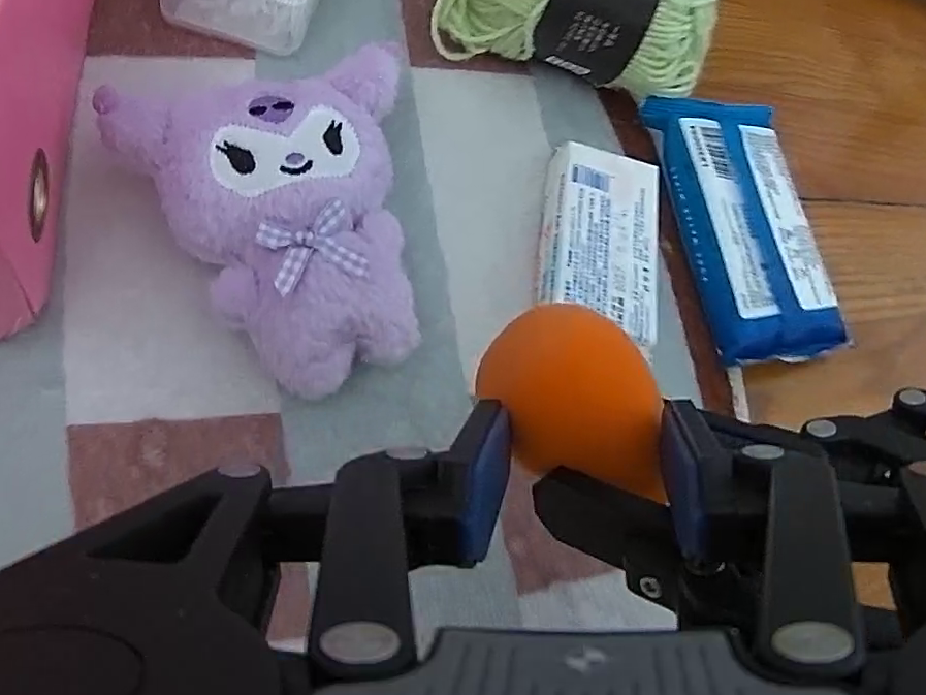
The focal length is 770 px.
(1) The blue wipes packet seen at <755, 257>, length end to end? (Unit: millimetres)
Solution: 122
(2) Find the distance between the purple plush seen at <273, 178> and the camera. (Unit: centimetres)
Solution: 21.4
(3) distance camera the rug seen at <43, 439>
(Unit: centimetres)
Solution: 18.0
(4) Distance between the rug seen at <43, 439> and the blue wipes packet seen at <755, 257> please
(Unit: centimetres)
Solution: 27.4
